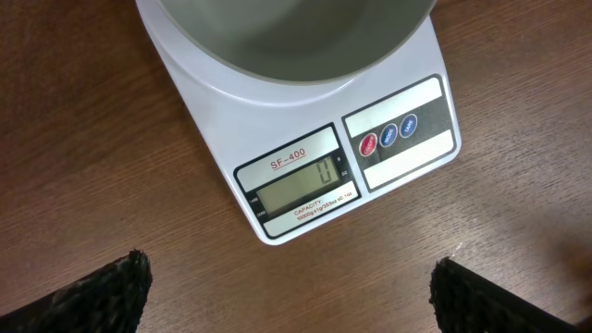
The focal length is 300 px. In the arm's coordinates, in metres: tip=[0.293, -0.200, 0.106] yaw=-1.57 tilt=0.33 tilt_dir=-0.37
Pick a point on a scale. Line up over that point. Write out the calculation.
Scale: pixel (317, 146)
Where the gripper would land: (276, 196)
Gap right in the image ≈ 0.025 m
Gap up in the image ≈ 0.032 m
Image right, in the arm's axes = (cos(yaw), sin(yaw)) = (cos(-1.57), sin(-1.57)) = (0.001, -1.000)
Image up, in the arm's axes = (-sin(yaw), cos(yaw)) = (1.000, 0.001)
Move = gap right × image right + gap up × image up = 0.025 × (0.001, -1.000) + 0.032 × (1.000, 0.001) = (0.032, -0.025) m
New position = tip + move = (0.293, -0.200) + (0.032, -0.025) = (0.325, -0.225) m
Length of the move = √(0.032² + (-0.025)²) = 0.041 m
Lined up before moving (within 0.02 m)? 0.041 ≥ 0.02, so no
